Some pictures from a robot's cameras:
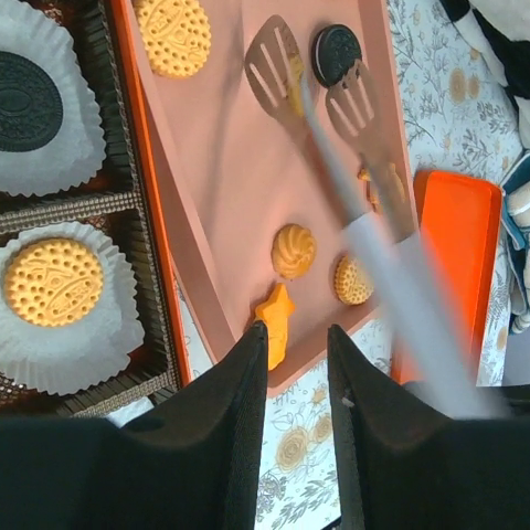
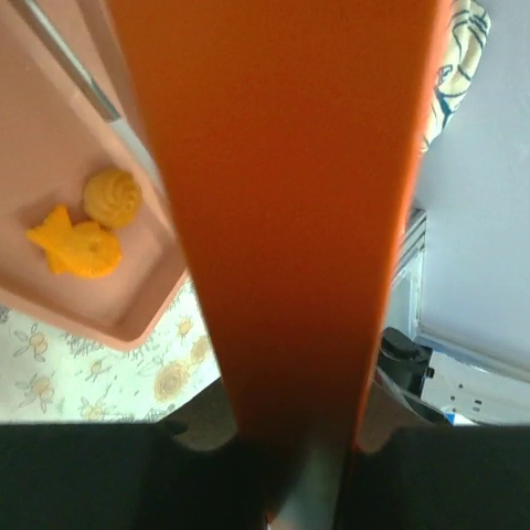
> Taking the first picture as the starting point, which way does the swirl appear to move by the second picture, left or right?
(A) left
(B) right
(A)
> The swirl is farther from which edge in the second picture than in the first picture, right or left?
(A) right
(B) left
(A)
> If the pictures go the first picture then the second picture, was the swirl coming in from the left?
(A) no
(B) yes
(A)
